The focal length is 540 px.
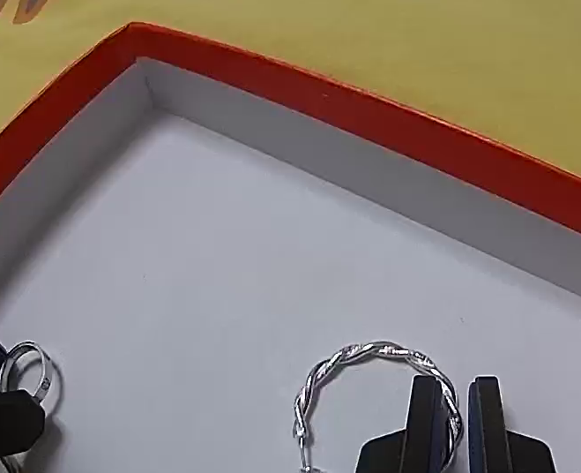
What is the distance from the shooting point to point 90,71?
0.17 metres

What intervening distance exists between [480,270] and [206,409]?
80mm

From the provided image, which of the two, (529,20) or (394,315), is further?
(529,20)

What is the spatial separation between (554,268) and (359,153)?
6.1 centimetres

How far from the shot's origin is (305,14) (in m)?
0.22

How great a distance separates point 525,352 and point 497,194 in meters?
0.04

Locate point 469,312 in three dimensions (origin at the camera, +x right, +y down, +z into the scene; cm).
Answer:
(4.5, 1.9, 13.0)

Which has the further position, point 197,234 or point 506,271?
point 197,234

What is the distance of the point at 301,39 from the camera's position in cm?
20.9

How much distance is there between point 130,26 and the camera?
17.6 centimetres

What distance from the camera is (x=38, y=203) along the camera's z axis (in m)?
0.18

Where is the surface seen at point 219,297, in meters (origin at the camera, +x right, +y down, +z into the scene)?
(-0.020, 0.017, 0.150)

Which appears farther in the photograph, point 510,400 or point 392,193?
point 392,193

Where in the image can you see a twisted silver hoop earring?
(352,384)

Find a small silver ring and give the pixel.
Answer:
(33, 368)

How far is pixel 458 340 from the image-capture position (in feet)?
0.42

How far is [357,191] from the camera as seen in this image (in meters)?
0.16

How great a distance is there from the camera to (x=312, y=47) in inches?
8.10

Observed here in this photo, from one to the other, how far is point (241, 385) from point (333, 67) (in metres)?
0.12
